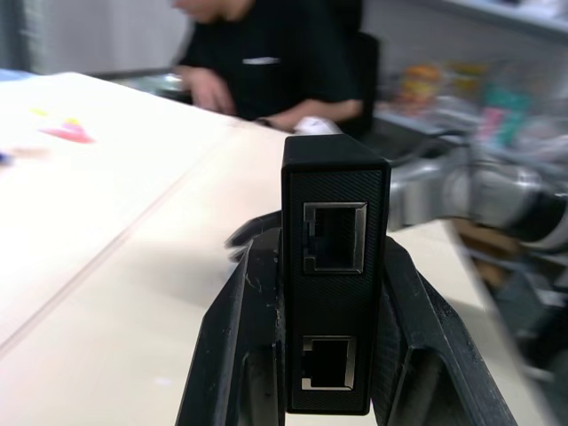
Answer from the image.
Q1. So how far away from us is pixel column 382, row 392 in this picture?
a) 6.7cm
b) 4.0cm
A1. a

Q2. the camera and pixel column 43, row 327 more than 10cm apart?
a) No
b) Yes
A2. b

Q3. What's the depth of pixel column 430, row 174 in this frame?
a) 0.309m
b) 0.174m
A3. a

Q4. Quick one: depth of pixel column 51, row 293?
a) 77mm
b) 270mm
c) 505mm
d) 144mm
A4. b

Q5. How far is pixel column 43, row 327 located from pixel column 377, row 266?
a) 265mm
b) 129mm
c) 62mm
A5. a

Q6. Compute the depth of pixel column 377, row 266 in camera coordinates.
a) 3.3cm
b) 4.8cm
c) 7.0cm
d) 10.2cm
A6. c

